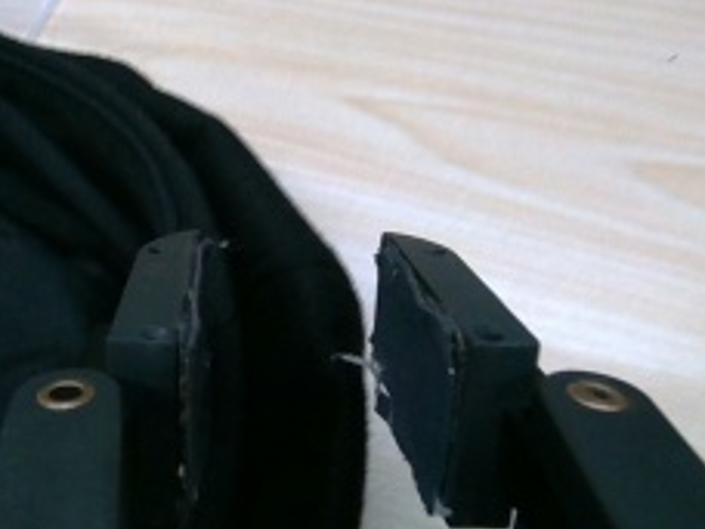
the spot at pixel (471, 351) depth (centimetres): 7.6
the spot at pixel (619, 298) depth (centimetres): 19.4
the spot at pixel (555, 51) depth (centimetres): 23.8
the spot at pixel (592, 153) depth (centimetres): 21.8
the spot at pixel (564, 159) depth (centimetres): 21.6
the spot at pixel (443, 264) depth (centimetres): 9.6
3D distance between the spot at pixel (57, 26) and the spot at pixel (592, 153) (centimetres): 18.3
